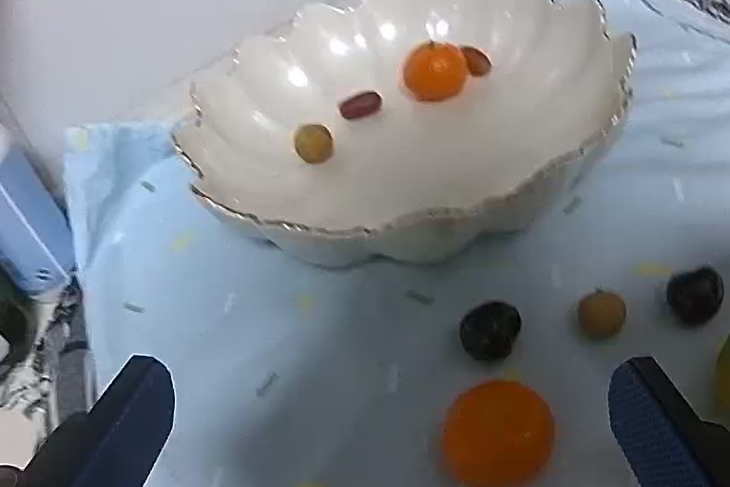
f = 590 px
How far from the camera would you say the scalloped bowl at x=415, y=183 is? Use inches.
14.2in.

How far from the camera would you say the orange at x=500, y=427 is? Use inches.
8.1in.

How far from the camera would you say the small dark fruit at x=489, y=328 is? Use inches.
10.0in.

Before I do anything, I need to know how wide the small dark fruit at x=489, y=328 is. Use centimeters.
2.8cm.

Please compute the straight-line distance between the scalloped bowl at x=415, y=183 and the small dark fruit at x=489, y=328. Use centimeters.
12.9cm.

